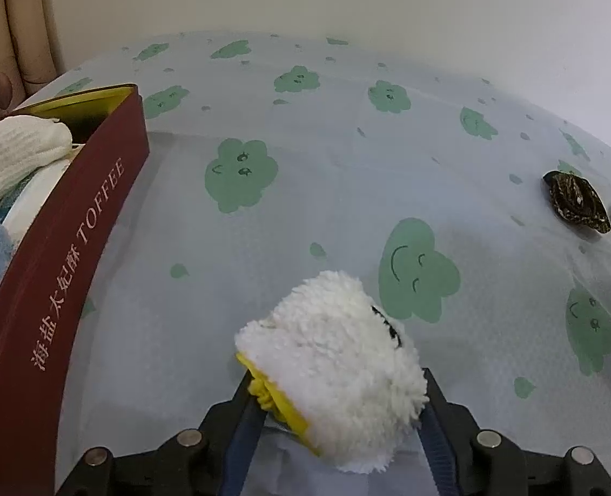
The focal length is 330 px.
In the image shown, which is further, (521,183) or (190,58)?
(190,58)

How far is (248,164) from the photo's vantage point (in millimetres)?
210

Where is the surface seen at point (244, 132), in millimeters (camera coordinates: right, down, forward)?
(-46, -87, 235)

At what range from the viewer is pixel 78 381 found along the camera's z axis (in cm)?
11.1

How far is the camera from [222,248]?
16.5 cm

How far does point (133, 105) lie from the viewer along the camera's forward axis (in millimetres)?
174

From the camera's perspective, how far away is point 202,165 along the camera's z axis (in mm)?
207

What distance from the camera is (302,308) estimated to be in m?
0.106

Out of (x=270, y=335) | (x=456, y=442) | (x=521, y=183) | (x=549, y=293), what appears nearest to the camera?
(x=456, y=442)

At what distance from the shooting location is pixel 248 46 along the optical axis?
1.216 ft

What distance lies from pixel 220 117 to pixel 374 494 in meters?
0.267

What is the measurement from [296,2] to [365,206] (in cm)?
38.1

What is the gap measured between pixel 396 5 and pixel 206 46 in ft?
0.845

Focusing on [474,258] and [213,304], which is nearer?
[213,304]

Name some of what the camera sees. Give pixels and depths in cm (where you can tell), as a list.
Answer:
- dark red toffee tin [67,258]: 12.1 cm
- white knit glove [13,140]

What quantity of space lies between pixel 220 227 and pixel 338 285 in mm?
85

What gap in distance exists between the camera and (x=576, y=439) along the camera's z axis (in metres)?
0.106

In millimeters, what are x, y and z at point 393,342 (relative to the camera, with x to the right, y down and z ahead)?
(28, 30, 101)
